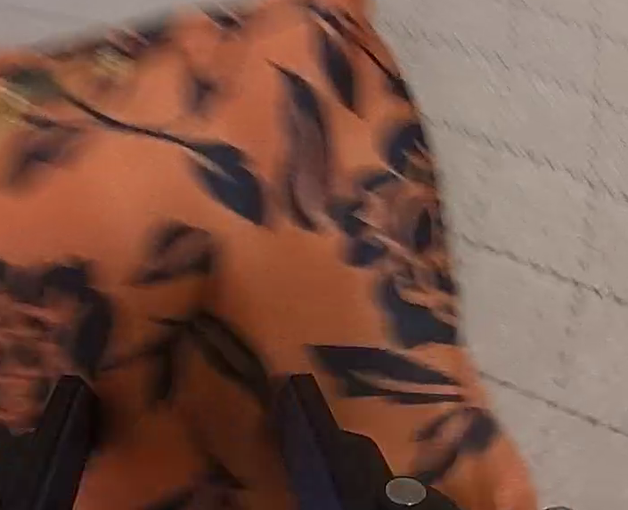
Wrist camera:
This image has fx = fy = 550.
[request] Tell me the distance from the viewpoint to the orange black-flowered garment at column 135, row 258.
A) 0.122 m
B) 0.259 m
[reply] A) 0.122 m
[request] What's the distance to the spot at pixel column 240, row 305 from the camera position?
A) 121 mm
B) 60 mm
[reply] A) 121 mm
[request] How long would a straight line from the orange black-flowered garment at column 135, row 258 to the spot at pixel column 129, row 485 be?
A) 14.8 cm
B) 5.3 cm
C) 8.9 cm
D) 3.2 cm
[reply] B) 5.3 cm
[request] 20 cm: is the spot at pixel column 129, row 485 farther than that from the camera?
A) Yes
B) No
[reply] B) No
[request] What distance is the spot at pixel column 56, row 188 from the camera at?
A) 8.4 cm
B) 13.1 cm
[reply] B) 13.1 cm
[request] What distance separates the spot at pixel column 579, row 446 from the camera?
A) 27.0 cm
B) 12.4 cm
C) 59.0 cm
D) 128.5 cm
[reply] B) 12.4 cm
